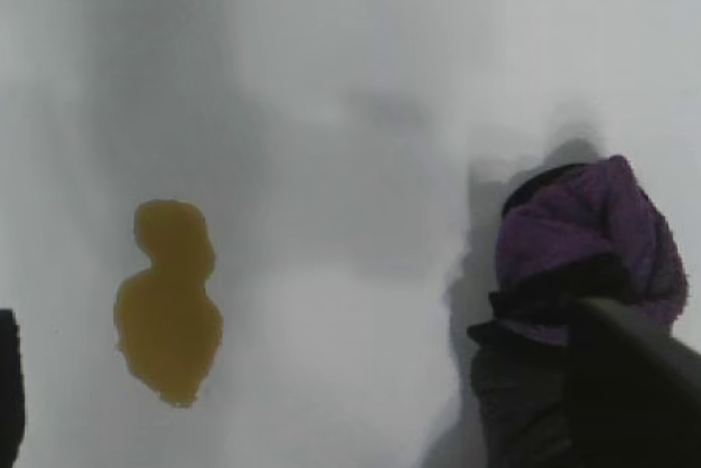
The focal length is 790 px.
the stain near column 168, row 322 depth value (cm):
29
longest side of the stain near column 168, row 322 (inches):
3
